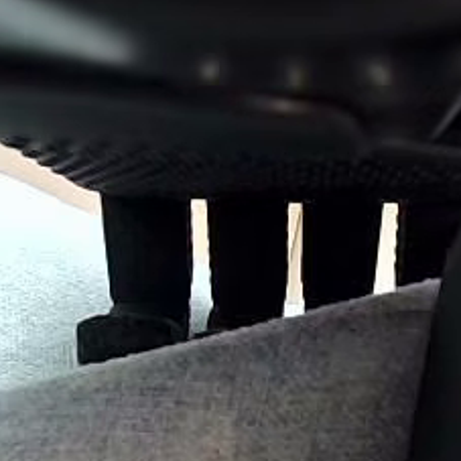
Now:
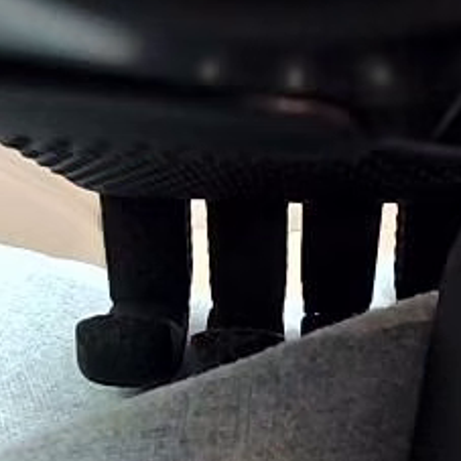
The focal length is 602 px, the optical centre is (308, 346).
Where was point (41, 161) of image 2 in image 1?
on the gripper
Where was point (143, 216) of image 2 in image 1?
on the gripper
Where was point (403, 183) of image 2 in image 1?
on the gripper
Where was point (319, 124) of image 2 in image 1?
on the gripper
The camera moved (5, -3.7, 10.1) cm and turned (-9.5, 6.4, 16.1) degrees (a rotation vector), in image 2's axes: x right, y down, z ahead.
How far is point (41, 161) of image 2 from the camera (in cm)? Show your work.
Match in image 1: it moves with the camera, so can't triangulate
Depth by eye ~ 7.2 cm
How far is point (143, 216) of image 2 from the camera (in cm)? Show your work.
Match in image 1: it moves with the camera, so can't triangulate
Depth by eye ~ 10.9 cm
